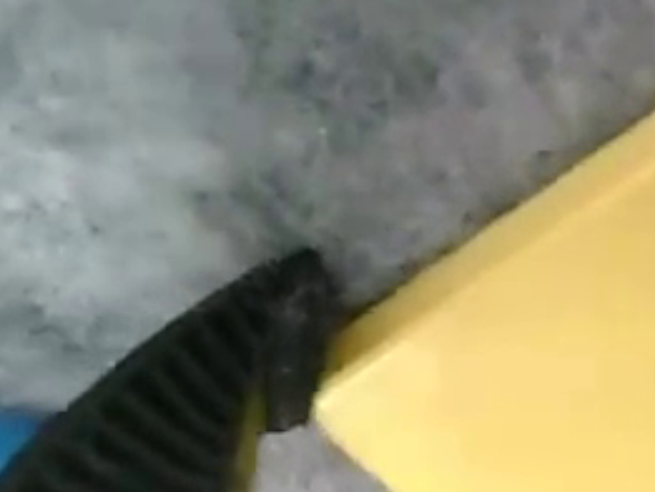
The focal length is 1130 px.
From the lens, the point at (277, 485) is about 132 millimeters away.
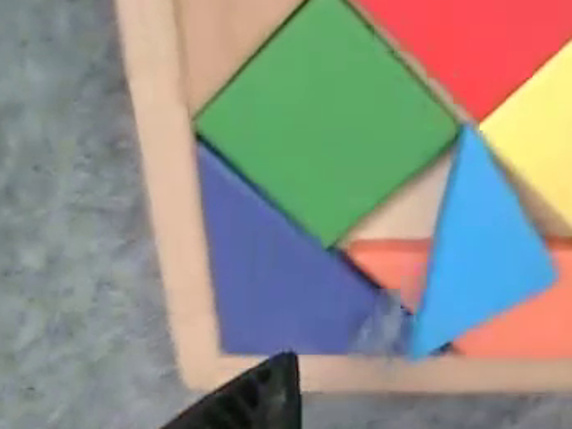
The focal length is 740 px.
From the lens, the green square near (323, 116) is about 136 millimeters away.
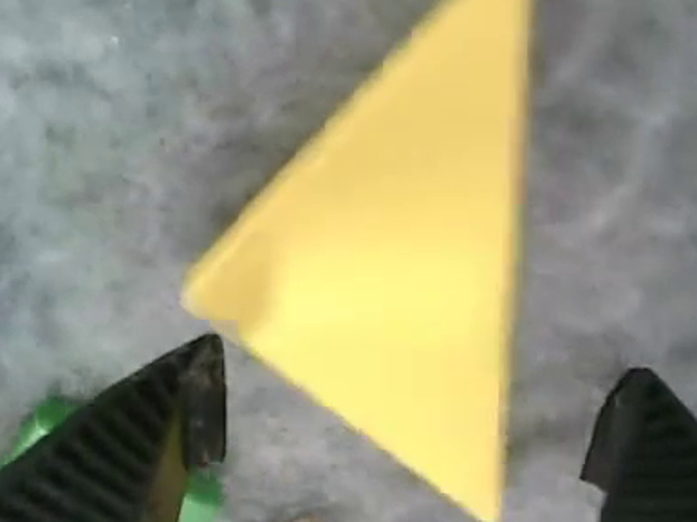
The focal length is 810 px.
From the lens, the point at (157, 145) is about 119 millimeters away.
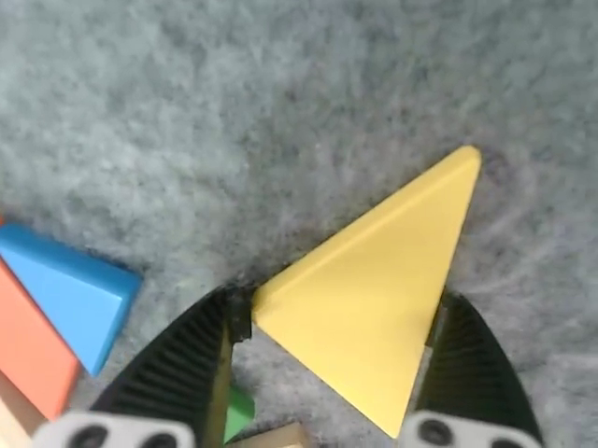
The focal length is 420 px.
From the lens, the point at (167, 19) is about 85 millimeters away.
